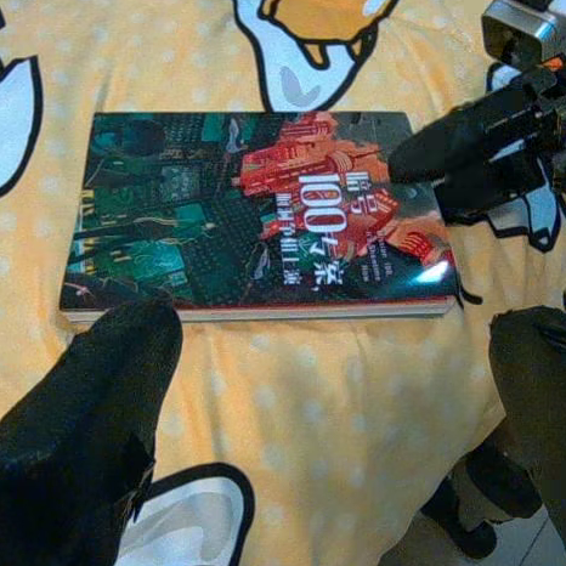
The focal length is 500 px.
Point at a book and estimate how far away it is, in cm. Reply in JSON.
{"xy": [231, 215], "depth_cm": 27.5}
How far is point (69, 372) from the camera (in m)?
0.072
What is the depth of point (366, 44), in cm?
35.1
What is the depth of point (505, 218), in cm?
31.3
